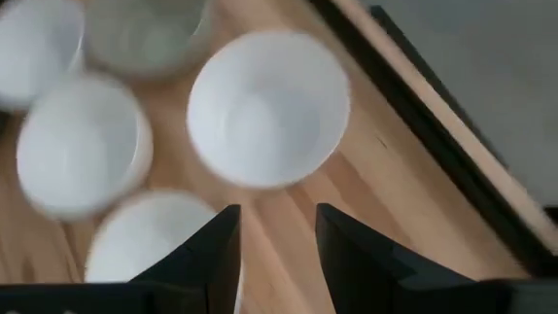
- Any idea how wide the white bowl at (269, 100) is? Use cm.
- Something like 16.4 centimetres.
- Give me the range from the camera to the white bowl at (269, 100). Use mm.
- It's about 370 millimetres away.
